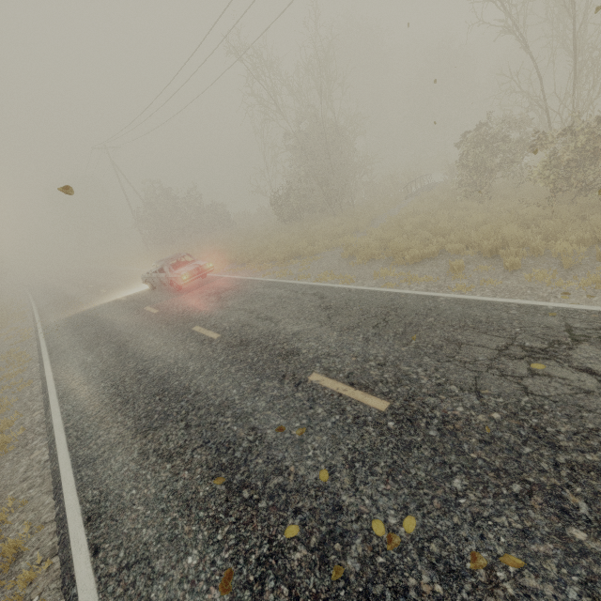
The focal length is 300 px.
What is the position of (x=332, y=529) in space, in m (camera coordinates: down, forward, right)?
(2.24, 2.94, 0.32)

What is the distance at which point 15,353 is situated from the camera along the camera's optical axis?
12.1 metres

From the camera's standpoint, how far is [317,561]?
9.02 ft

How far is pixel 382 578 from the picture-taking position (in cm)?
250

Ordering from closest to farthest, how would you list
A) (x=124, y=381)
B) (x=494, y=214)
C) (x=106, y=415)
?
(x=106, y=415), (x=124, y=381), (x=494, y=214)

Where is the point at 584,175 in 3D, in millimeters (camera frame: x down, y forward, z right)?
(-3800, 9109, 8611)

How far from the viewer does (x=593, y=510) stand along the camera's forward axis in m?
2.50

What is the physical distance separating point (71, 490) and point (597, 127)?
15.2 metres

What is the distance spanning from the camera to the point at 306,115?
2109 cm

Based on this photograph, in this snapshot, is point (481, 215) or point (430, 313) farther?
point (481, 215)

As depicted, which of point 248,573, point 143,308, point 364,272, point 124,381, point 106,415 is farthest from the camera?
point 143,308

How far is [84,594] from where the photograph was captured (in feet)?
10.3

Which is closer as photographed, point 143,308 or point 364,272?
point 364,272

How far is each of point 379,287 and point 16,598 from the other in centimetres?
804

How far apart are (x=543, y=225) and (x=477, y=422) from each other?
8.75 metres

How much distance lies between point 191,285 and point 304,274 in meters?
6.07

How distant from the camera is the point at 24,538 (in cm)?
414

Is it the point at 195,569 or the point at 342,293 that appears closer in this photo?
the point at 195,569

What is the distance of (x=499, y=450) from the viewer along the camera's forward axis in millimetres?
3158

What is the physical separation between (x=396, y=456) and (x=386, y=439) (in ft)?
0.87
